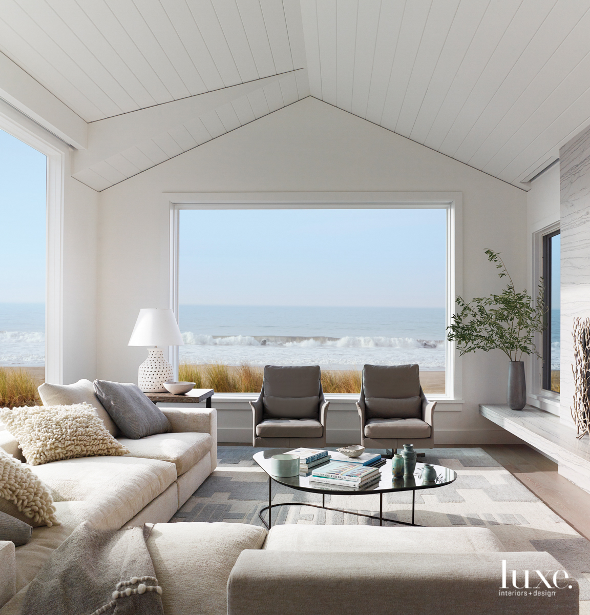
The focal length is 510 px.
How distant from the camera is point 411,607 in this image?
1.15 m

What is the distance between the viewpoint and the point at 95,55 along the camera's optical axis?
3.82 meters

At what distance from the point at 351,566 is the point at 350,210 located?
15.9 ft

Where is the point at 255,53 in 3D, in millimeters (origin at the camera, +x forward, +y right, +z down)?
(4391, -343, -2200)

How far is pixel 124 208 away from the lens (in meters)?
5.51

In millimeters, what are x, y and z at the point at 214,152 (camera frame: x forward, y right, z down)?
(5484, -872, -1669)

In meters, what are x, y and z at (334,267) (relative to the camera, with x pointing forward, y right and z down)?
(5.88, 0.46, -0.47)

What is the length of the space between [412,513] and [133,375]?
3370mm

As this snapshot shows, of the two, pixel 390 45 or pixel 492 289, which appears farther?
pixel 492 289

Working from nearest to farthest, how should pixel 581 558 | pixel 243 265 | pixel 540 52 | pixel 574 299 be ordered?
1. pixel 581 558
2. pixel 540 52
3. pixel 574 299
4. pixel 243 265

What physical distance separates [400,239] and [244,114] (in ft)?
7.17

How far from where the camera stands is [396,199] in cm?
537

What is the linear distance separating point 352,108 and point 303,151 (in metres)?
0.67

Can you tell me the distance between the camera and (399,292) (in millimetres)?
5824

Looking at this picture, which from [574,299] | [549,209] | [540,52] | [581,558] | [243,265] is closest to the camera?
[581,558]

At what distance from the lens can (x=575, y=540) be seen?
289 centimetres

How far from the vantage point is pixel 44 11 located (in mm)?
3262

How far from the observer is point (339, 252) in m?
5.85

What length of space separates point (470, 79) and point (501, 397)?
10.4 ft

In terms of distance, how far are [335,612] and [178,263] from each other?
4922mm

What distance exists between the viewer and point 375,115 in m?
5.21

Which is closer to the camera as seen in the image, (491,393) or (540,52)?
(540,52)

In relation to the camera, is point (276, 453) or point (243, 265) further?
point (243, 265)
